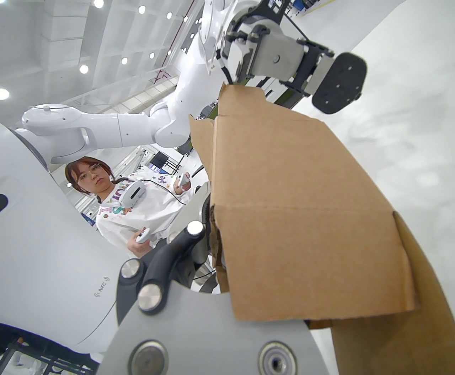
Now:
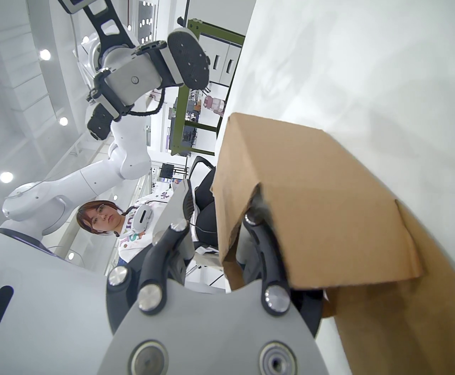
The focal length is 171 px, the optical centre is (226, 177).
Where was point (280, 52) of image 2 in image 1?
[366, 107]
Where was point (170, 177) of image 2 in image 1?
[160, 166]
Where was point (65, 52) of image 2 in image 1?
[118, 9]
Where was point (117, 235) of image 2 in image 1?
[99, 201]
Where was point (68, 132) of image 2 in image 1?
[82, 81]
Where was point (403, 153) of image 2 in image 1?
out of view
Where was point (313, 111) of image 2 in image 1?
[399, 162]
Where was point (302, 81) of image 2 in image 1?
[390, 136]
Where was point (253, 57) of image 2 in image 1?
hidden
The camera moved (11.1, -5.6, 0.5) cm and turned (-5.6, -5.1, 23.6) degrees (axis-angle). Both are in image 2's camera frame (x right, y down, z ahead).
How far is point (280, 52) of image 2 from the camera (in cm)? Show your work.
Match in image 1: (366, 107)
Lens distortion: too large to triangulate
Estimated depth ≈ 23.3 cm
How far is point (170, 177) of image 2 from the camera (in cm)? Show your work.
Match in image 1: (160, 166)
Lens distortion: small
Without the rotation = (160, 166) rotated by (5.6, 5.1, -23.6) degrees = (174, 174)
Disparity in x = 174 - 170 = 4 px, too small to triangulate
Estimated depth ≈ 489.4 cm
